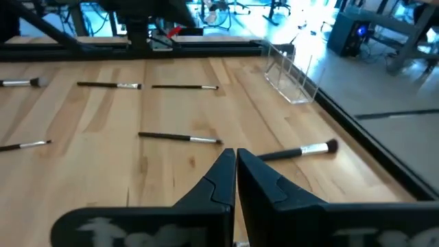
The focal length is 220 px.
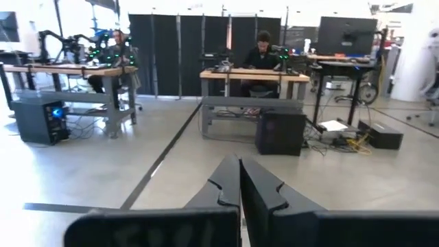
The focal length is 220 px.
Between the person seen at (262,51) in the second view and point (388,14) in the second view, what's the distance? 332.5 centimeters
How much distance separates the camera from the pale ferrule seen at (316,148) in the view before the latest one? 33.6 centimeters
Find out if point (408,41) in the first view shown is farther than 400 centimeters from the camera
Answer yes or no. no
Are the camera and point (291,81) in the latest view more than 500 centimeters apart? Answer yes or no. no
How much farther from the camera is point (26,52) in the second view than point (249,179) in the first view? 253.6 centimeters
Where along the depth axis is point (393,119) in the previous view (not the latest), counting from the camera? 192.0 centimeters
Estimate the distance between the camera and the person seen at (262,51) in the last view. 293.3 centimeters
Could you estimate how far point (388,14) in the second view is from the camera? 434.2 centimeters
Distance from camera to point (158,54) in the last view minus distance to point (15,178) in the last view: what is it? 253.5 centimeters
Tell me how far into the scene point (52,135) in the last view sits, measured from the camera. 243.9 centimeters
